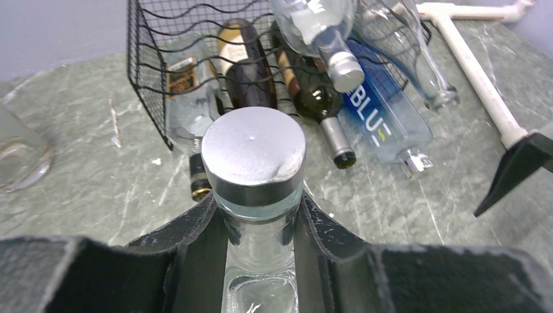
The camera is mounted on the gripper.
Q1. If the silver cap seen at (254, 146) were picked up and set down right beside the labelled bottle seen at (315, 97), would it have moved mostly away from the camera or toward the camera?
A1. away from the camera

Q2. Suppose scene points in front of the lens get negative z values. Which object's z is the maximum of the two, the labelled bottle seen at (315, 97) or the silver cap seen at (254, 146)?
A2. the silver cap

